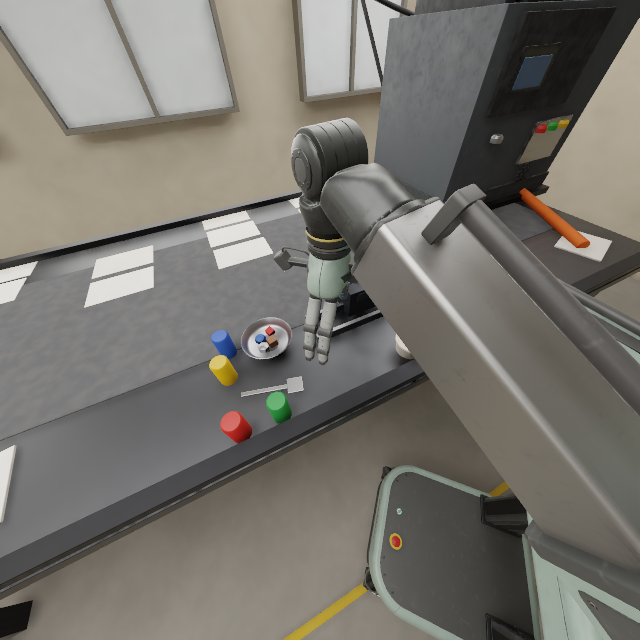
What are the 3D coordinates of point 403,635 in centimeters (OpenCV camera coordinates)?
(33.4, 126.2, 96.4)

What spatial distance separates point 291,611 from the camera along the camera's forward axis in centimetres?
101.7

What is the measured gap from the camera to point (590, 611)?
0.166m

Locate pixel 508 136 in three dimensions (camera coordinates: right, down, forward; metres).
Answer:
(0.911, -0.887, 1.164)

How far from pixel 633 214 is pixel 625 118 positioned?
768 millimetres

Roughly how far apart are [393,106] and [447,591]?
2216mm

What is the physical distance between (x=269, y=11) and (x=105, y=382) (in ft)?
8.342

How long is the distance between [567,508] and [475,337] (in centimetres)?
12.1

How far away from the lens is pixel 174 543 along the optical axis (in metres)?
1.174

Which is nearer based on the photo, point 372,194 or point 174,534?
point 372,194

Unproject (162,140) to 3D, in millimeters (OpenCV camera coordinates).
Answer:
(-1237, -1410, 1892)

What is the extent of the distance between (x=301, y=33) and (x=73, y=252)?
2.114m

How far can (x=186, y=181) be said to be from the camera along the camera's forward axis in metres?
2.135

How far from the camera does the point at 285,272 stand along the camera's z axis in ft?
3.718

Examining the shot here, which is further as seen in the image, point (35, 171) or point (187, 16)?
point (35, 171)

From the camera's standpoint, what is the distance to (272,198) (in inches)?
63.10

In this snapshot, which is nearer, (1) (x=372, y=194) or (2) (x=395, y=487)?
(1) (x=372, y=194)

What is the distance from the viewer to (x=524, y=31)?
0.850 metres

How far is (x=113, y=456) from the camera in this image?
0.657 meters

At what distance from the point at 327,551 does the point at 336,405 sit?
95.4 centimetres

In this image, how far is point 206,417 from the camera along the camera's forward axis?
2.345 ft

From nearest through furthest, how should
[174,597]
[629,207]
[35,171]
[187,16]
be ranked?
[174,597]
[187,16]
[35,171]
[629,207]

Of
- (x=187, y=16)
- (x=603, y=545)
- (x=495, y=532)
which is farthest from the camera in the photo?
(x=187, y=16)
